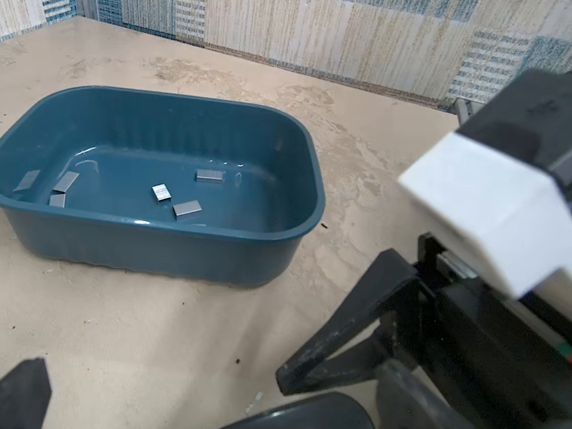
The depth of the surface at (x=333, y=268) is 30 cm.
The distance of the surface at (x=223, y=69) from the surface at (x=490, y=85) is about 41 cm.
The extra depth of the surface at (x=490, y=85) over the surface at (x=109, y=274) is 35 cm.
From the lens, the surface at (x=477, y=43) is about 55 cm away.
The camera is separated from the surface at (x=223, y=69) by 53 cm.
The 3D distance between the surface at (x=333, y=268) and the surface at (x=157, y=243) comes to 15 cm.
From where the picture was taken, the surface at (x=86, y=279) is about 23 cm away.
